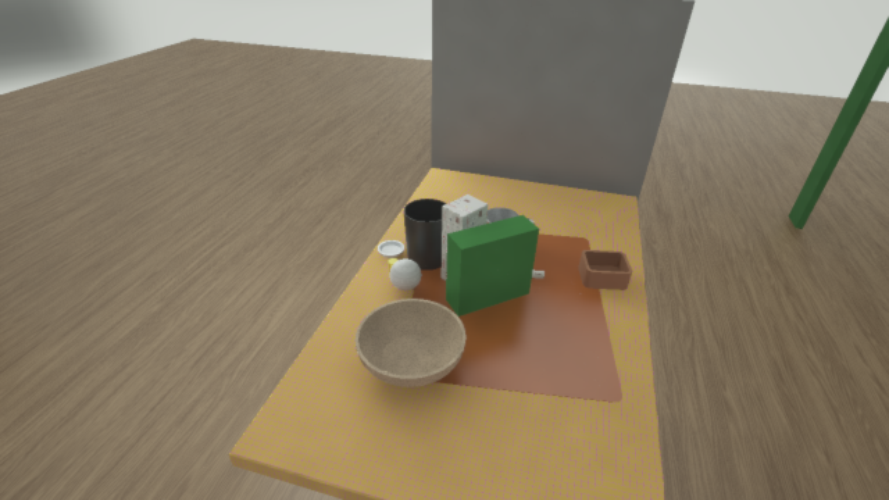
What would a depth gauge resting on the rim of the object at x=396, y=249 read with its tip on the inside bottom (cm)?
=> 0.8 cm
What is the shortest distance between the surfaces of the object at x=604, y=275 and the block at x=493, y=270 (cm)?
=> 10.8 cm
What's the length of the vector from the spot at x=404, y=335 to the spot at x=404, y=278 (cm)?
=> 11.0 cm
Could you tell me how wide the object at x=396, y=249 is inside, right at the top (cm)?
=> 4.6 cm
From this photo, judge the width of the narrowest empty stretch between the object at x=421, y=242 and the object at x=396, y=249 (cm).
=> 1.1 cm
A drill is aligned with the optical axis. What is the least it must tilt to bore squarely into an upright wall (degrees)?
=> 35 deg
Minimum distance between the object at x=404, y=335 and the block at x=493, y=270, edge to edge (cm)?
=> 4.2 cm
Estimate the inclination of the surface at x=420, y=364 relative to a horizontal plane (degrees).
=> 0 deg
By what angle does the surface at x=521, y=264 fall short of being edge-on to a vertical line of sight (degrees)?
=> 0 deg
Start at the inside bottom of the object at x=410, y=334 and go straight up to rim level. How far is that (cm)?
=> 4.6 cm
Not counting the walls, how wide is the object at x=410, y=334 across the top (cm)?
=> 15.2 cm
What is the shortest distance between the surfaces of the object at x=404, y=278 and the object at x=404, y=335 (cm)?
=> 6.9 cm
